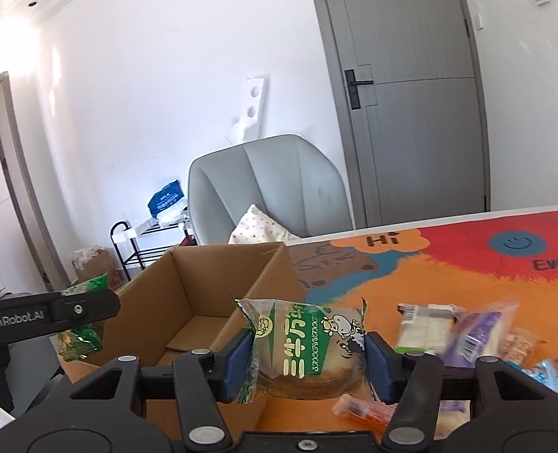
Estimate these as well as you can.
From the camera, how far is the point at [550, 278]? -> 32 centimetres.
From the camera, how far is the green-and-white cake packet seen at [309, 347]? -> 12 centimetres.
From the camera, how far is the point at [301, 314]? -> 13 centimetres.
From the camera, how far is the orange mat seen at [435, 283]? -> 38 centimetres.
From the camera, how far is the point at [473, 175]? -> 180 centimetres.
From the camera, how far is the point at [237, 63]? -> 184 centimetres.
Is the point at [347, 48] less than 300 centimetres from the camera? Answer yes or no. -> Yes.
